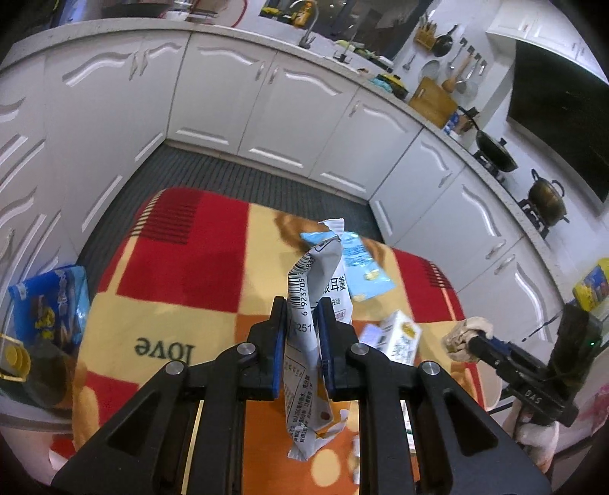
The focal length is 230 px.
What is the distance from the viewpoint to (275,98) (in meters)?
1.035

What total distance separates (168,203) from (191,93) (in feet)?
3.602

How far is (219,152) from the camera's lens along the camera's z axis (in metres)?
1.254

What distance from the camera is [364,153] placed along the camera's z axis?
1.312 meters

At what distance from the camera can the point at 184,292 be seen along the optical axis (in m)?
0.214

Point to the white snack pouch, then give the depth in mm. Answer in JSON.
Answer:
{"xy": [318, 289], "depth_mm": 103}

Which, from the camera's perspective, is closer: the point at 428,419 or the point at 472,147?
the point at 428,419

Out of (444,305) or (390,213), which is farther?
(390,213)

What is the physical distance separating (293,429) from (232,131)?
1363 mm

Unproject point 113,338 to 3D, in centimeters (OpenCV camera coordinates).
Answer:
(-17.0, 8.0, 14.9)

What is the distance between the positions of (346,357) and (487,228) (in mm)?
977

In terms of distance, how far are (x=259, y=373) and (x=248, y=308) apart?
17.5 cm

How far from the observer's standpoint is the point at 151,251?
8.68 inches

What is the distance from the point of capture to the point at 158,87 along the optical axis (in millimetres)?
714

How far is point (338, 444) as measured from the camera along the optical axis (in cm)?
16.9

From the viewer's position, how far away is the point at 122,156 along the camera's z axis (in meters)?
0.683

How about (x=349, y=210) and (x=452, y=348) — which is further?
(x=349, y=210)

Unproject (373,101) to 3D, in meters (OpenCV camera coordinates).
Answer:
(0.395, -0.805, 1.057)
